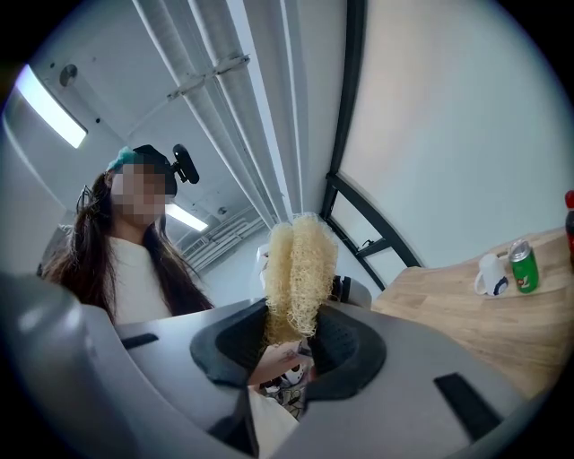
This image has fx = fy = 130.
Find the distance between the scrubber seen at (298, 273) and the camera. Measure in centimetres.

roughly 9.5 cm

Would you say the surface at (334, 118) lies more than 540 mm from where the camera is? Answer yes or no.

yes

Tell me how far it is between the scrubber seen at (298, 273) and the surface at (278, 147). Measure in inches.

roughly 42.7 in

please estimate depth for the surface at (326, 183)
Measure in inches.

roughly 57.8 in

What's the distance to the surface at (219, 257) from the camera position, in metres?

roughly 3.047 m

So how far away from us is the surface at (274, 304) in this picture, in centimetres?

roughly 9.1 cm

